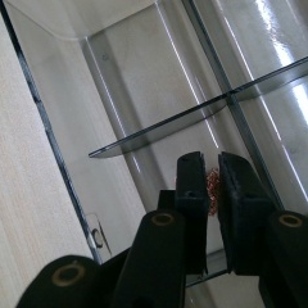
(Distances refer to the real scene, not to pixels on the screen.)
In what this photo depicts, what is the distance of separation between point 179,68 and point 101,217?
0.079 metres

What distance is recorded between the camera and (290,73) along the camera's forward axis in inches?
4.19

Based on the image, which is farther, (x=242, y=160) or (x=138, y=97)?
(x=138, y=97)

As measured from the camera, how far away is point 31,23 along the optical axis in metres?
0.147

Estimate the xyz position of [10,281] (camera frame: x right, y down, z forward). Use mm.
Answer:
(-71, 64, 147)

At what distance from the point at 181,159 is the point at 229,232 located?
0.095ft

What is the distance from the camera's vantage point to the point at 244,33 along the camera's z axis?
12.0 centimetres

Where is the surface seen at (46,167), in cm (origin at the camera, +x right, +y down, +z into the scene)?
(-5.2, 0.7, 14.3)

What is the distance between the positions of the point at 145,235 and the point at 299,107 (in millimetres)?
91

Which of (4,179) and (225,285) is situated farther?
(4,179)

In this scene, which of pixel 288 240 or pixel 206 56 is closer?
pixel 288 240

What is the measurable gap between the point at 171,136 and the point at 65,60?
6.6 centimetres

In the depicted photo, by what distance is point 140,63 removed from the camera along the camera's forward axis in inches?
5.17

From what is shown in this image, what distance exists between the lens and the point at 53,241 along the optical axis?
142 millimetres

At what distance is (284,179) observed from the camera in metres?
0.116

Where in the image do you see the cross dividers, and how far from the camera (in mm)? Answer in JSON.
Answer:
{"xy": [167, 126], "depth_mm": 114}

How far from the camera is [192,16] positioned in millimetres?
125

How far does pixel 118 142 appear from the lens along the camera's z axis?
111mm
